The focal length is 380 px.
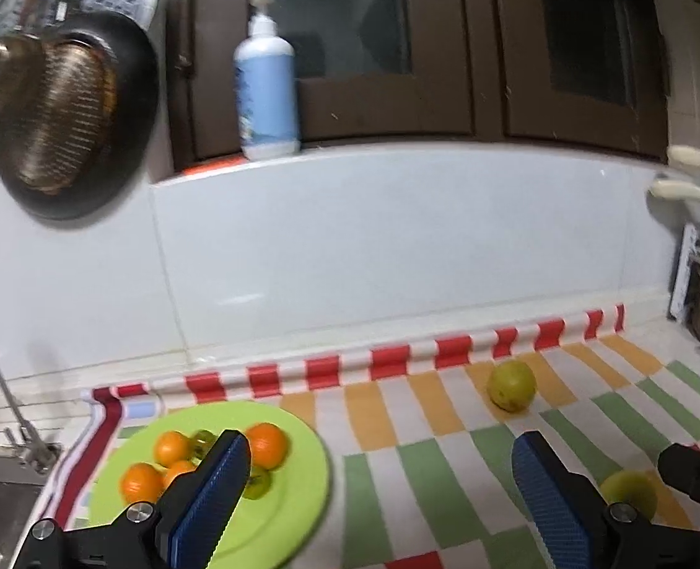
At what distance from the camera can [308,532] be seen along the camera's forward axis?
0.217 m

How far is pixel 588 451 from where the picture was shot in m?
0.266

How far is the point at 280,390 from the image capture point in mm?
410

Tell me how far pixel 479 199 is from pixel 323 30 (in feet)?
0.910

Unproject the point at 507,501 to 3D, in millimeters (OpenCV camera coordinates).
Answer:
(119, 162, 237)

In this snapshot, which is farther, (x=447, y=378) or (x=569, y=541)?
(x=447, y=378)

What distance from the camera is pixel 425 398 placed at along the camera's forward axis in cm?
37.8

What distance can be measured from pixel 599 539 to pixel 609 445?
0.974ft

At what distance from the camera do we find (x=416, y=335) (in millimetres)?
426

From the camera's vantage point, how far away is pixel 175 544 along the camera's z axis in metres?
0.060

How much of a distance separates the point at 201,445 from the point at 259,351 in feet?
0.456

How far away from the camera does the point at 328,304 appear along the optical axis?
0.413 m

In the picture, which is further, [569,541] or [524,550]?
[524,550]

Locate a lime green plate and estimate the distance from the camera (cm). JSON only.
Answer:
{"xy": [286, 507], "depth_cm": 24.7}

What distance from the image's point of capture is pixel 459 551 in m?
0.202

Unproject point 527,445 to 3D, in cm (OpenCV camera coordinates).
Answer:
(5.0, 4.5, 9.3)

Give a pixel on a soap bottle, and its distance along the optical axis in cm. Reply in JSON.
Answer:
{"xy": [266, 92], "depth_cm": 34.1}

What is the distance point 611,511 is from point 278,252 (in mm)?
365

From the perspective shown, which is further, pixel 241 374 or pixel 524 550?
pixel 241 374

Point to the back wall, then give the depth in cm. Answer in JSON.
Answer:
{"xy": [499, 243], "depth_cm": 41.7}
